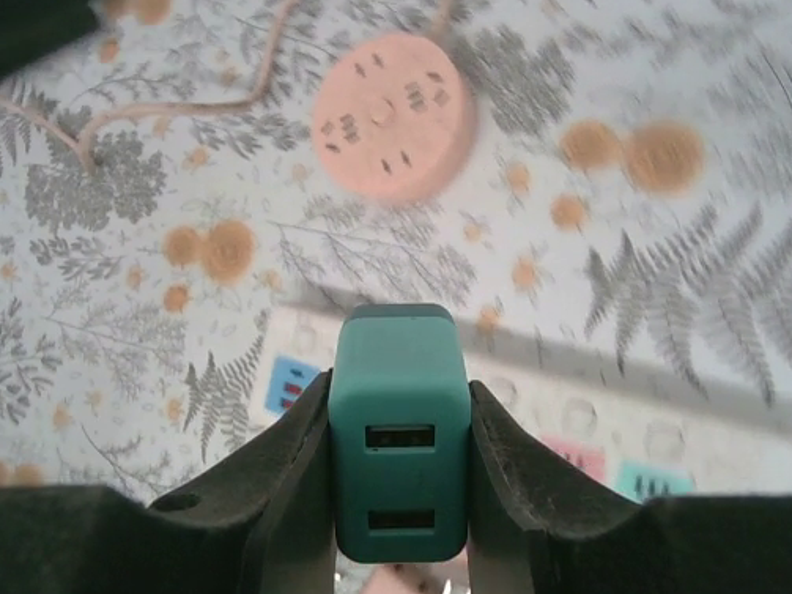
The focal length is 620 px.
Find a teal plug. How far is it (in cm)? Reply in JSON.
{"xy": [400, 402], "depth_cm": 11.6}
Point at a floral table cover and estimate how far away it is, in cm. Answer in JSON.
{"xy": [680, 204], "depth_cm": 33.3}
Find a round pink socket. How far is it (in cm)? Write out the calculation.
Position in the image: (394, 118)
Edges: (356, 48), (429, 196)
Size in the image = sqrt((429 - 356)**2 + (196 - 48)**2) = 165 px
True size ~ 10.3 cm
Depth = focal length * true size / size in the image = 620 * 10.3 / 165 = 38.7 cm
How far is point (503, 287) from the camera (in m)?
0.366
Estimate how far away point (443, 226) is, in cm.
38.3
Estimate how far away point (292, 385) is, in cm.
37.9
